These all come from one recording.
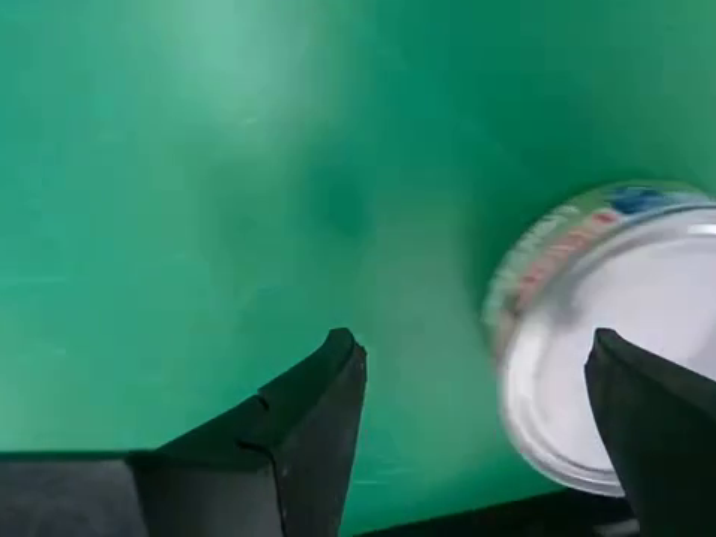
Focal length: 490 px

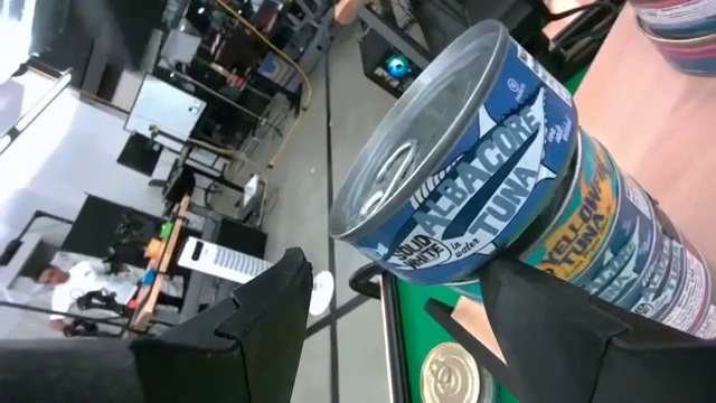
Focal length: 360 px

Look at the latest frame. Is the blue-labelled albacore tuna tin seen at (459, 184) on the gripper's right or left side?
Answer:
Right.
